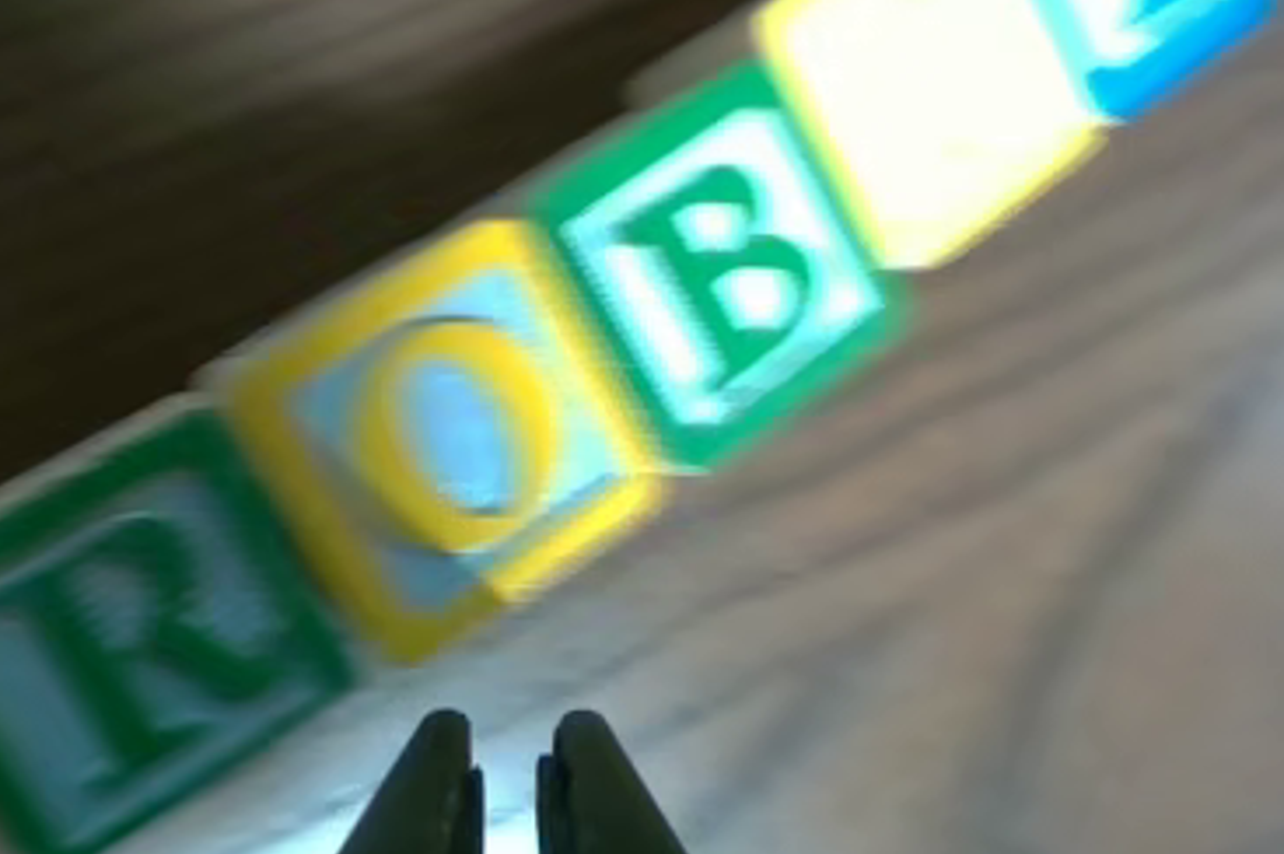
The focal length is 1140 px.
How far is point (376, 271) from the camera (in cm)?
9.9
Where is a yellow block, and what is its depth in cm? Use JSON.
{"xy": [907, 47], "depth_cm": 11.2}
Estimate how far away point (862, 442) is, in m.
0.146
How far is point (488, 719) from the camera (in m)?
0.130
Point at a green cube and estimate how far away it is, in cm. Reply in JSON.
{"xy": [92, 617], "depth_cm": 8.8}
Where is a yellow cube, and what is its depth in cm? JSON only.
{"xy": [442, 439], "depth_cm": 9.7}
